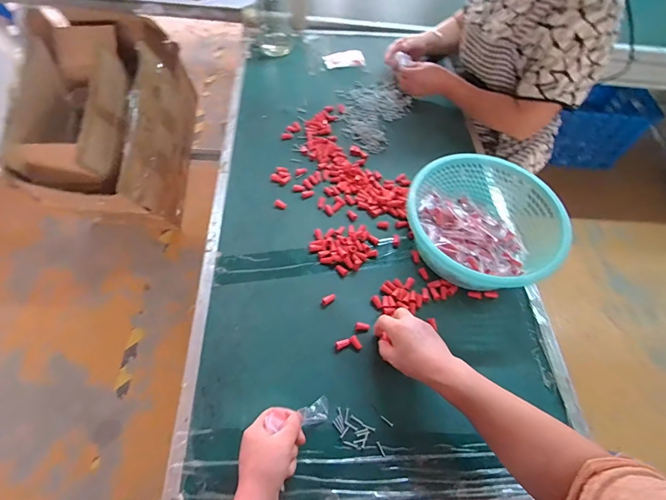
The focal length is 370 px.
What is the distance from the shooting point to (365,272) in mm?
670

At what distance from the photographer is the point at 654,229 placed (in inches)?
73.01

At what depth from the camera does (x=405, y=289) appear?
65.5 centimetres

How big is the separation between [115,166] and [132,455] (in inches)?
35.92

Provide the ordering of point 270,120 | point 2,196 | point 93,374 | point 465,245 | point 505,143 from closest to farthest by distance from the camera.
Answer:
point 465,245 < point 270,120 < point 505,143 < point 93,374 < point 2,196

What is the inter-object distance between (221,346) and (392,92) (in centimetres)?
76.1

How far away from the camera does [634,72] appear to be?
4.687 ft

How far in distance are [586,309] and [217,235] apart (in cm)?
173.4

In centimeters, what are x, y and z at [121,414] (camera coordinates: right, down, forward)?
(-68.6, 53.3, 119.0)

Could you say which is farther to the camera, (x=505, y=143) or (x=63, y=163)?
(x=63, y=163)

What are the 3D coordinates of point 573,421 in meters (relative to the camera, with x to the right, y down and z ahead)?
(0.364, 0.259, 0.555)

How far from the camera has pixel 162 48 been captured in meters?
1.265

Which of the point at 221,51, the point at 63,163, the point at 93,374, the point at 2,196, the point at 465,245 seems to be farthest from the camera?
the point at 221,51

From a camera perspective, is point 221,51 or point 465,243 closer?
point 465,243

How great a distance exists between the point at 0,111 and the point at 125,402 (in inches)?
38.52

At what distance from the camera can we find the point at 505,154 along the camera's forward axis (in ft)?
3.307

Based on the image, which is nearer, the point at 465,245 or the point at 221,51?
the point at 465,245

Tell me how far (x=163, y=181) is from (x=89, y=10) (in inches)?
22.38

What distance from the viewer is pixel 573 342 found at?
5.034ft

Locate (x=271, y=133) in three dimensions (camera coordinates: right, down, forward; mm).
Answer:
(-142, -269, 851)

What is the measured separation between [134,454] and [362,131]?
1.204 metres

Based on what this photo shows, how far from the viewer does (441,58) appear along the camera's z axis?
3.522ft

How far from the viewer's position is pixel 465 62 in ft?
3.172
